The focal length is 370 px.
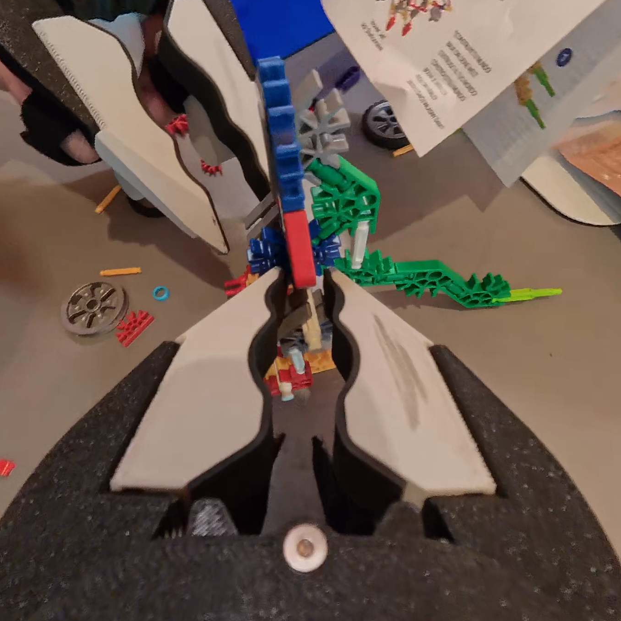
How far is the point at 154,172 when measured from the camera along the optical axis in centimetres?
14.6

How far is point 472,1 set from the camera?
14.0 centimetres

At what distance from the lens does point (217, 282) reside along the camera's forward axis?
8.96 inches

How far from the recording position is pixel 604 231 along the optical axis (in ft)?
0.727

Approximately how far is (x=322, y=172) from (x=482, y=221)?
0.159m

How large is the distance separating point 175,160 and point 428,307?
0.485 ft

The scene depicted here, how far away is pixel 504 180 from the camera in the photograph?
0.206 m

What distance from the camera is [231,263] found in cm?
23.3

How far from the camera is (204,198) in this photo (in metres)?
0.153

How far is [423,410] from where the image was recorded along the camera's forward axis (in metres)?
0.078

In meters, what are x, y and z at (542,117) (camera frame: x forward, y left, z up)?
(0.181, -0.113, 0.094)

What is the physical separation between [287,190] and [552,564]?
95mm

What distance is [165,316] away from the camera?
0.220 m

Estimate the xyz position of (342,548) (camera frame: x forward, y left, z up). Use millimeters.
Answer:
(51, -4, -33)

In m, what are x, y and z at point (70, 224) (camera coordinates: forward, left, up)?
(0.255, 0.167, 0.060)

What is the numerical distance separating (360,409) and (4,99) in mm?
421
